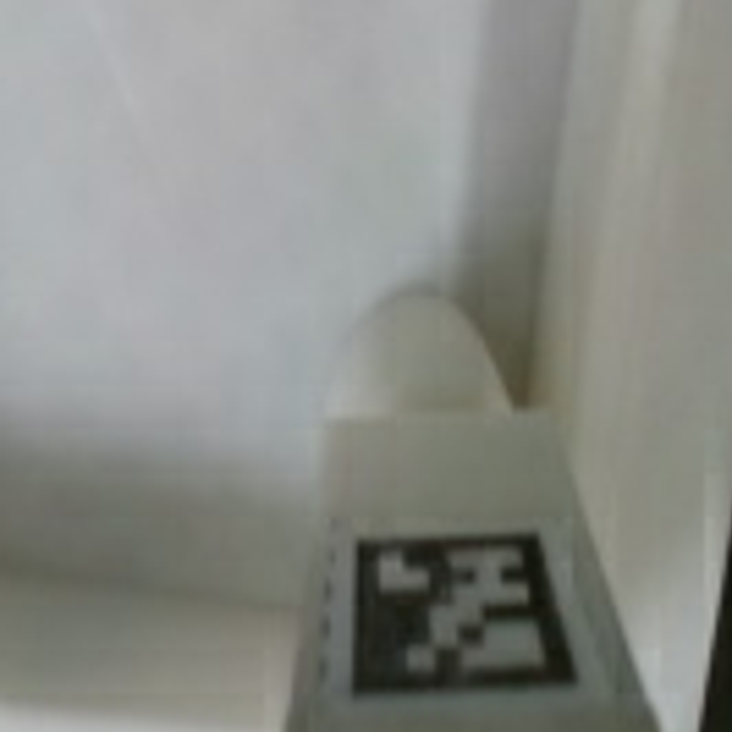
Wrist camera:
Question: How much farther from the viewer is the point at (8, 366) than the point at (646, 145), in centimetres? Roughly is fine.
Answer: 2

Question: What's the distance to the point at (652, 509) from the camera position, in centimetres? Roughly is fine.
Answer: 13

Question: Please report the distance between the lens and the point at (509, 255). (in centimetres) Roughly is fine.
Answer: 15

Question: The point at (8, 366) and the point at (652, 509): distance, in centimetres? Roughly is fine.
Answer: 10

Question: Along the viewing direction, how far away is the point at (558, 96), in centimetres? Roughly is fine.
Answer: 15

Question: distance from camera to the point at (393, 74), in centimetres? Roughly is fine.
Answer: 14

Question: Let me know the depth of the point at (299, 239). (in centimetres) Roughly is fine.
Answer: 15

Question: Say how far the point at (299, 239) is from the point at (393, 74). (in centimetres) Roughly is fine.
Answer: 2

